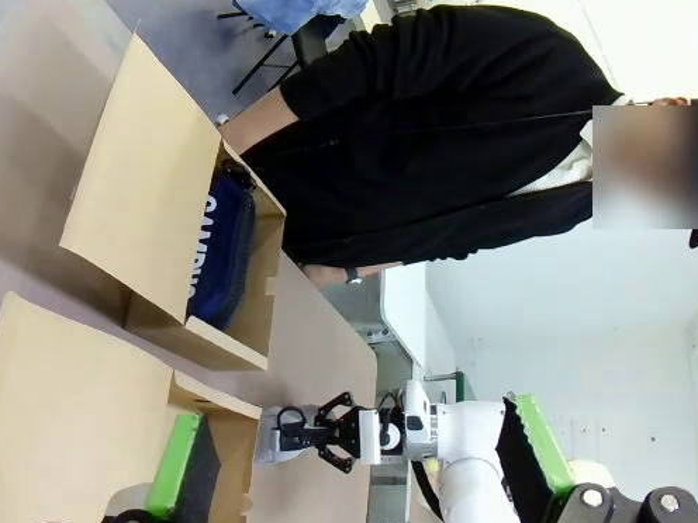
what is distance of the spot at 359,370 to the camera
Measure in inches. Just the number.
47.7
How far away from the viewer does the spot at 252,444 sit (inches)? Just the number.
24.0
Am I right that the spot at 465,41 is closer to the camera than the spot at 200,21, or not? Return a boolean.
true
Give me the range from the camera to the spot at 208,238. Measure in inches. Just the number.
24.1
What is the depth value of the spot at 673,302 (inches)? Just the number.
124.6
